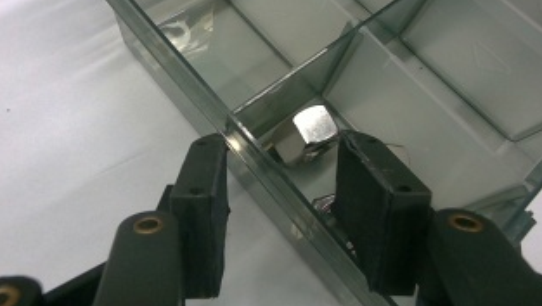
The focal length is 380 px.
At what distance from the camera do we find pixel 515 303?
0.160ft

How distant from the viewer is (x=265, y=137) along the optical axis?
0.134 metres

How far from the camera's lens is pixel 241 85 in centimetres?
14.2

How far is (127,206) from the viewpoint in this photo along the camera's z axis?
12.1cm

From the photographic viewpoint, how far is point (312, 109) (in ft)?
0.389

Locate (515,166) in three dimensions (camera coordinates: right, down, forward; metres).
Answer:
(0.094, 0.005, 0.150)

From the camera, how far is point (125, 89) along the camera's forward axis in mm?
135

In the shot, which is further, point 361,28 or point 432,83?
point 432,83

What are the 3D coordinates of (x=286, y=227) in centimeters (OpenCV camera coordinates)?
(0.5, 2.4, 12.4)

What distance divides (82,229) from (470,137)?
117 millimetres

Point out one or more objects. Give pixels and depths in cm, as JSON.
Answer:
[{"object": "metal nut", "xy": [307, 132], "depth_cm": 11.7}]

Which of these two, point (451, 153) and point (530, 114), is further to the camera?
point (530, 114)

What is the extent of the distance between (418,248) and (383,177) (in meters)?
0.014

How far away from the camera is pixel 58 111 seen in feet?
0.420

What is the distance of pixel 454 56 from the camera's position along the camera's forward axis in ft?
0.487

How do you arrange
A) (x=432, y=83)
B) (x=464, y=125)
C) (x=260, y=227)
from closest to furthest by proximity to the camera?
(x=464, y=125), (x=260, y=227), (x=432, y=83)

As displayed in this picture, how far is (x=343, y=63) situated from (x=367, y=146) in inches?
1.91

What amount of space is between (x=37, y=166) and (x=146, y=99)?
0.140 feet
